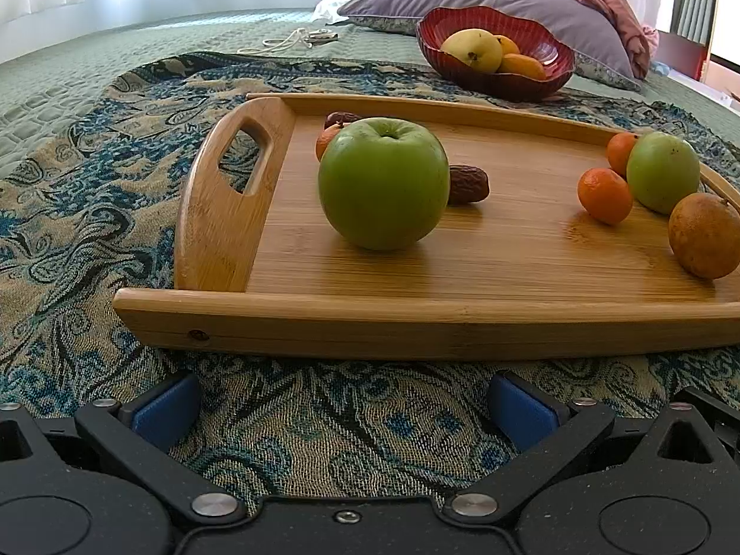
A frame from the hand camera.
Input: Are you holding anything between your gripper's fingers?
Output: No, nothing is being held.
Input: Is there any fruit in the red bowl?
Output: Yes, there are some yellow and orange fruits in the red bowl.
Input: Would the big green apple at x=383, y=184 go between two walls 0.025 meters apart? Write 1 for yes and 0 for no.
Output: 0
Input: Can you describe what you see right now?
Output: I see a wooden tray with green apples, small orange fruits and other brown items on a patterned cloth, with a red bowl of fruit behind it and my gripper in front.
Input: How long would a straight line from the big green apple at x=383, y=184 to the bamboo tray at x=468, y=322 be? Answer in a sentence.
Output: The actual distance between the big green apple at x=383, y=184 and the bamboo tray at x=468, y=322 is close to 0.064 meters.
